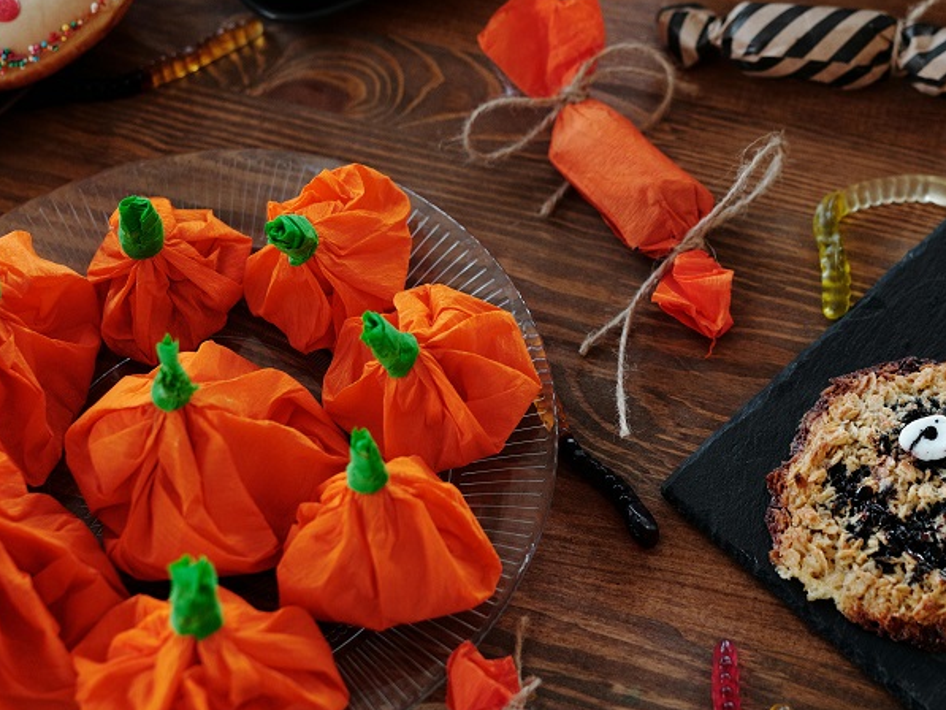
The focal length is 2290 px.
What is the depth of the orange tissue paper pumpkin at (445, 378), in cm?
69.0
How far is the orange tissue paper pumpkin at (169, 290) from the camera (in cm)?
71.0
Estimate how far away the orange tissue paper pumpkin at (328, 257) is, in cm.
71.3
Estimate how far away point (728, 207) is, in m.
0.763
